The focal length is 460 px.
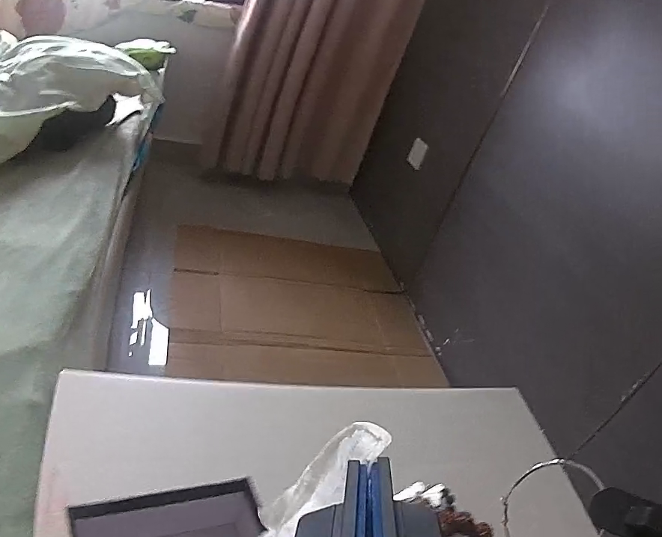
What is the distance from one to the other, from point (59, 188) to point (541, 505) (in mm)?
660

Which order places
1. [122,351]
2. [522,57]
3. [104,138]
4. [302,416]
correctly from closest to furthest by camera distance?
[302,416]
[104,138]
[122,351]
[522,57]

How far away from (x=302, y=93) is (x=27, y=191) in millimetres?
1199

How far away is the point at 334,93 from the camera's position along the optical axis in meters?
1.60

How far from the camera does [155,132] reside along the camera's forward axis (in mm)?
1625

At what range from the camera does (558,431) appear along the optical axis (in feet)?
2.51

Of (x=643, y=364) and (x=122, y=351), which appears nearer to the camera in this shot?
(x=643, y=364)

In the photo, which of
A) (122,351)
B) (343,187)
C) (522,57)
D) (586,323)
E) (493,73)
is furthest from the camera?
(343,187)

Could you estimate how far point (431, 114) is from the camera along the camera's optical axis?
1.39 m

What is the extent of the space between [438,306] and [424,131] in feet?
1.89

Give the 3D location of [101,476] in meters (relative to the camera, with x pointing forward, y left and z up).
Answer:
(0.252, 0.154, -0.128)

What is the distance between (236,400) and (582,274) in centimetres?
71.1

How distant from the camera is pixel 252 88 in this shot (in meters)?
1.49

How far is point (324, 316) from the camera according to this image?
120.8 cm

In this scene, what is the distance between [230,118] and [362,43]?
0.53 m

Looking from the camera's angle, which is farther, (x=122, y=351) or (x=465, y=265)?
(x=465, y=265)

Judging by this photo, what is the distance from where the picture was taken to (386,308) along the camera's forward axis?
1322 millimetres

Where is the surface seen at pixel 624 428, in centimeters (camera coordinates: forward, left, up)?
(62.5, -49.5, -25.1)

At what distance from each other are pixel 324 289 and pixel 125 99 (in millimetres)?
749

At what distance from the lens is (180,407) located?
0.32 metres

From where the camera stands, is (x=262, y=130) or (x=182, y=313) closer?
(x=182, y=313)

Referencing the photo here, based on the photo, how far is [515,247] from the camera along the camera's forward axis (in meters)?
0.98

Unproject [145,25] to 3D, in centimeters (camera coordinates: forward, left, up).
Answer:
(137.7, 65.8, 88.8)
